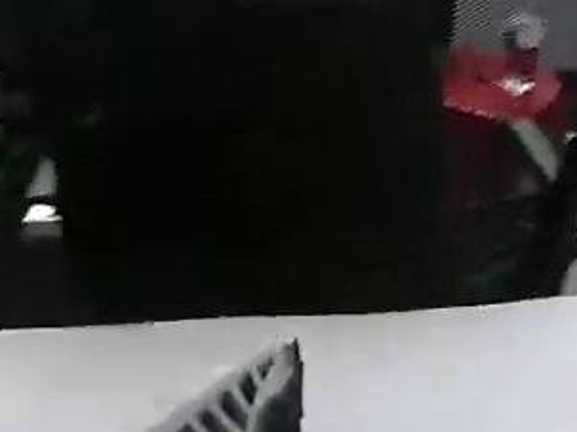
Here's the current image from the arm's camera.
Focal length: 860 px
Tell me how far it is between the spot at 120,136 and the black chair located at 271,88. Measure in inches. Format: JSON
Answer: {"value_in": 4.4}
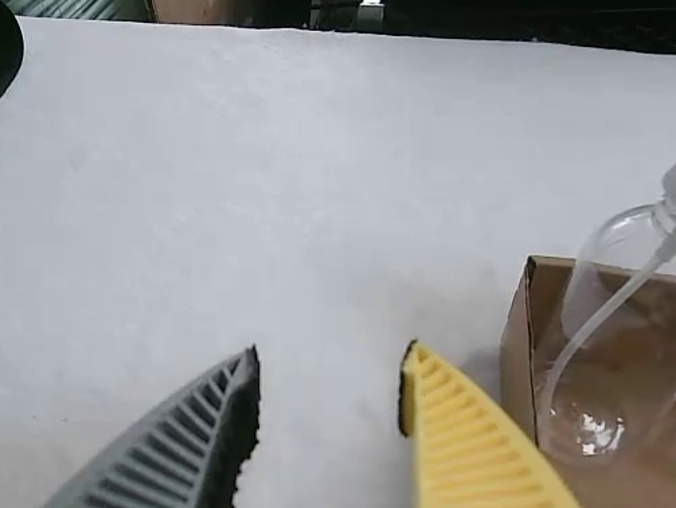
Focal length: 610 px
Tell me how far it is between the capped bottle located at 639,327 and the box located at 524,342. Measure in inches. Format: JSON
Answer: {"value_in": 1.7}
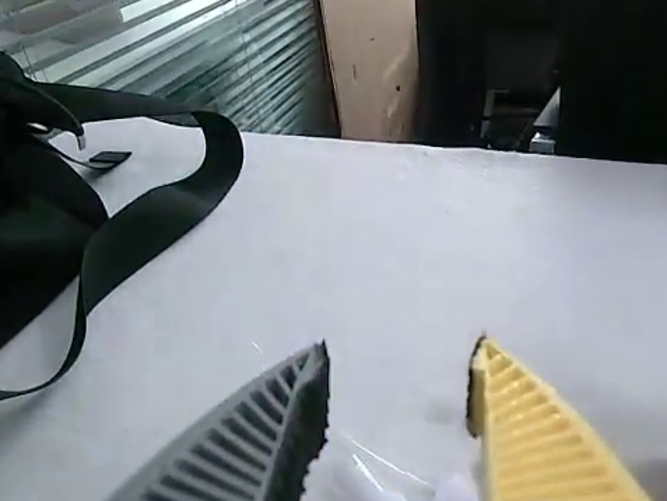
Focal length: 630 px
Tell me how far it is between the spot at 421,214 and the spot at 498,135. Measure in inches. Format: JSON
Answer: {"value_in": 60.3}
